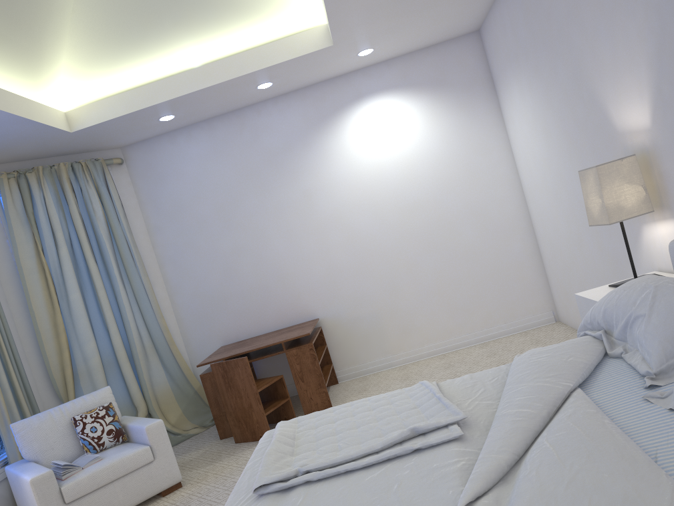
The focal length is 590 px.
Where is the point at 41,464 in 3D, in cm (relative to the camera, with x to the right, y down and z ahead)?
(-179, 128, 352)

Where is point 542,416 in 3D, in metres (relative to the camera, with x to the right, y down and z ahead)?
(0.59, 0.47, 1.67)

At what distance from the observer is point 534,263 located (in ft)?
16.4

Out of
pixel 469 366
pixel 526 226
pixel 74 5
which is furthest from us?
pixel 526 226

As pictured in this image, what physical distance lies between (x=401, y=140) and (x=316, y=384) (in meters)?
2.15

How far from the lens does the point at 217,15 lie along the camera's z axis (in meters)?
4.09

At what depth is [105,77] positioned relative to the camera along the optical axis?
431 cm

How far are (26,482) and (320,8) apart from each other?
352cm

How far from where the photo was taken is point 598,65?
2967 mm

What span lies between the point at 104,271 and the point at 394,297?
242 centimetres

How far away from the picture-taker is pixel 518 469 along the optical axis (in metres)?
1.46

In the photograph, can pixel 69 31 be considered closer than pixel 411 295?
Yes

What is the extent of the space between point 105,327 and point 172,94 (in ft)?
6.29

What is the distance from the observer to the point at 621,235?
3.24 metres

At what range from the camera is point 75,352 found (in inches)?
180

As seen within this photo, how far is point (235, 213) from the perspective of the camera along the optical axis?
5.13 meters

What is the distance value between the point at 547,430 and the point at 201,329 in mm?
4034

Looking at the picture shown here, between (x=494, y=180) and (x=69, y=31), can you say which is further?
(x=494, y=180)

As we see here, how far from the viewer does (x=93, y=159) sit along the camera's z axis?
16.4 feet

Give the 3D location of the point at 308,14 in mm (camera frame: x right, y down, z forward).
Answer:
(-202, -1668, 4242)

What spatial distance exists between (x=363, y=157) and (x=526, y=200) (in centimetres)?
141

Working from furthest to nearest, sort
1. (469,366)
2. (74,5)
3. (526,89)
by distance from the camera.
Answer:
(469,366) > (526,89) > (74,5)

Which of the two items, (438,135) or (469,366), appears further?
(438,135)
